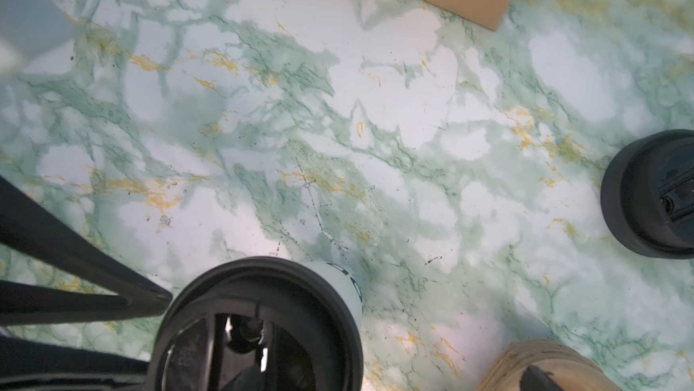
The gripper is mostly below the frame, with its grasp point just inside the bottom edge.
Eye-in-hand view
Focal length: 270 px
end-effector offset to the black lid at pixel 677,179: right: 20.8 cm; up: 3.3 cm; forward: 12.4 cm
